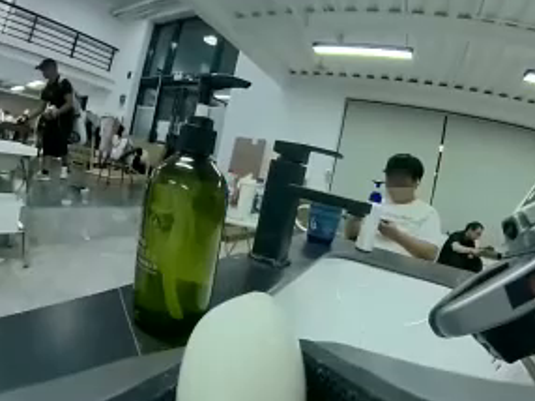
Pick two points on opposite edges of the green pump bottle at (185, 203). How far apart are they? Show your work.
Real size ≈ 5.5 cm
Edge pixels: (144, 196), (225, 211)
Apparent size = √((225 − 144)² + (211 − 196)²) = 82 px
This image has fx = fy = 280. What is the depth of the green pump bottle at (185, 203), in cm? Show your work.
Depth = focal length × real size ÷ apparent size = 280 × 5.5 ÷ 82 = 18.8 cm
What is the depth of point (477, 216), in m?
3.82
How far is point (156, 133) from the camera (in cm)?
651.6
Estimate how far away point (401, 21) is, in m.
2.50
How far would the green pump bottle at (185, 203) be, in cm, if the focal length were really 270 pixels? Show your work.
Depth = focal length × real size ÷ apparent size = 270 × 5.5 ÷ 82 = 18.1 cm
